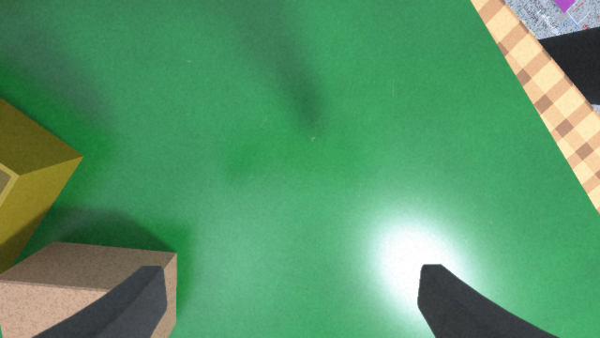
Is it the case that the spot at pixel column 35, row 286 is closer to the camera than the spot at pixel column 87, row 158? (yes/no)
yes
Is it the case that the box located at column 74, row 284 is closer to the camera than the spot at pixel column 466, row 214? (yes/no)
yes
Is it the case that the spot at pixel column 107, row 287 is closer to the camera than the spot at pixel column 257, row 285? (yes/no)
yes
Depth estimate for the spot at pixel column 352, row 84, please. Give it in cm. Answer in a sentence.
The camera sees the spot at pixel column 352, row 84 at a depth of 14.1 centimetres.
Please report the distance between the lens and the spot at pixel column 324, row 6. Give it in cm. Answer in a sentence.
The distance between the lens and the spot at pixel column 324, row 6 is 13.2 centimetres.
